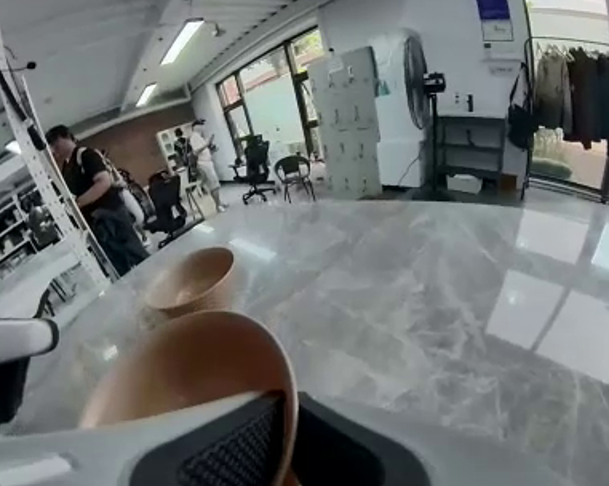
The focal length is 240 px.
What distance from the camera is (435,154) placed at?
2021 mm

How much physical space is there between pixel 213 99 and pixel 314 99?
3065 mm

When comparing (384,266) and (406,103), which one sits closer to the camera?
(384,266)

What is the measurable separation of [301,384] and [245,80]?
226.11 inches

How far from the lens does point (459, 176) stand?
2.32 m

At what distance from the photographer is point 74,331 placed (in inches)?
11.38

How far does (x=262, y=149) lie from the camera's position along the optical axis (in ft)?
12.84

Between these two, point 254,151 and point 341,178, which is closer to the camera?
point 341,178

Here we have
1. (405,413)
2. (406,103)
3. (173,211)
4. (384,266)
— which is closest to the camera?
(405,413)

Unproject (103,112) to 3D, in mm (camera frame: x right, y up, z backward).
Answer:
(-4145, 2895, -3898)

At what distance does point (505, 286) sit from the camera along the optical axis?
212 mm

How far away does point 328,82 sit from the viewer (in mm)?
2774

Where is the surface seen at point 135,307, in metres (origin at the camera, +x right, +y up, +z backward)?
(-0.262, -0.095, -0.315)

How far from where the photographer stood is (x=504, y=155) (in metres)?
2.10

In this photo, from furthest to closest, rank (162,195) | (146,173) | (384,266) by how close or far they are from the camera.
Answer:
(146,173) > (162,195) > (384,266)

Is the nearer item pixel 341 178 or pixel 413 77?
pixel 413 77

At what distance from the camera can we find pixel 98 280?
796 mm

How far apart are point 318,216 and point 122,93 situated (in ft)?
18.71

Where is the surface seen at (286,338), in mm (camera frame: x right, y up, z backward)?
(-16, -91, -218)

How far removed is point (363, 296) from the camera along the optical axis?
0.25 metres

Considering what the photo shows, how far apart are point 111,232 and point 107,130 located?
5.09 meters

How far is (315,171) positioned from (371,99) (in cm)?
165.8

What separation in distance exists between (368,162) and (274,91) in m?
2.65
